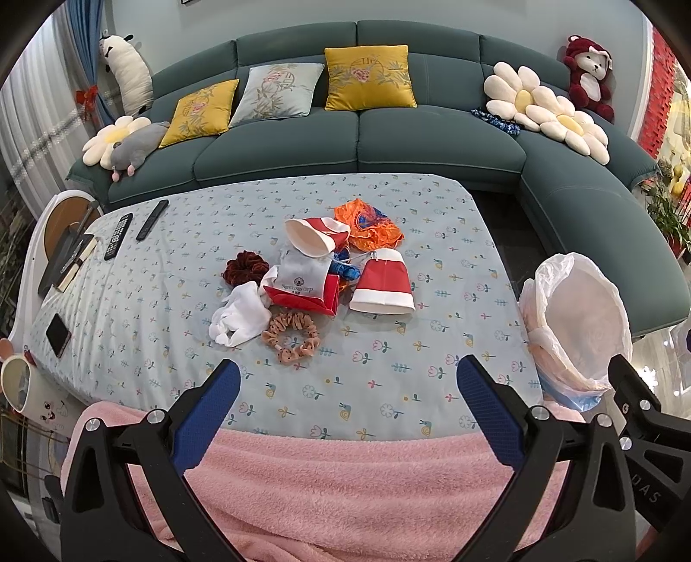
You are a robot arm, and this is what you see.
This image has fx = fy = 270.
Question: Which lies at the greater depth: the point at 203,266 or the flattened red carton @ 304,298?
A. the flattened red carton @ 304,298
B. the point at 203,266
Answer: B

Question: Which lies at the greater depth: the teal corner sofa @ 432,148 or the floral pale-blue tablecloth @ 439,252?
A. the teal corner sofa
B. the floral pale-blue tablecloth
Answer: A

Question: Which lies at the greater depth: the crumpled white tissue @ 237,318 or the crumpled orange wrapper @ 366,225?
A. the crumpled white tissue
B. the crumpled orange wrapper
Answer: B

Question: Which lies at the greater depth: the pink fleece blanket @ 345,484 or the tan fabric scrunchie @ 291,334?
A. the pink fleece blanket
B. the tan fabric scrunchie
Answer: B

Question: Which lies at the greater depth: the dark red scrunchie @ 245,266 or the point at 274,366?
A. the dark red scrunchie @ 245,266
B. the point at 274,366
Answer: A

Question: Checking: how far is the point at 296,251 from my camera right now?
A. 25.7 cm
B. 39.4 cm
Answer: B

